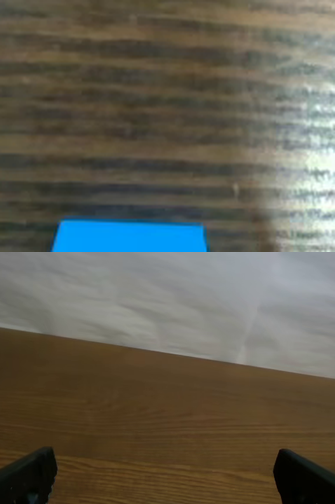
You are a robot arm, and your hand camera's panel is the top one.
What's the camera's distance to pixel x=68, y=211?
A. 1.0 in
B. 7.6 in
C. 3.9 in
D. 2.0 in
C.
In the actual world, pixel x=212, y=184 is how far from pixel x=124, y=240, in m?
0.018 m
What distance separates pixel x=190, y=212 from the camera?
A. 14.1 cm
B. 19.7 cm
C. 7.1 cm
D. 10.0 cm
D.
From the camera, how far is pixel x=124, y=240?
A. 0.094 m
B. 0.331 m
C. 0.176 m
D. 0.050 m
A.
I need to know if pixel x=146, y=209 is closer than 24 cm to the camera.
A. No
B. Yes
B.
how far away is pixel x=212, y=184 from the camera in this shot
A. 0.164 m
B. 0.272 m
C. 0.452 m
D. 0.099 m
D.
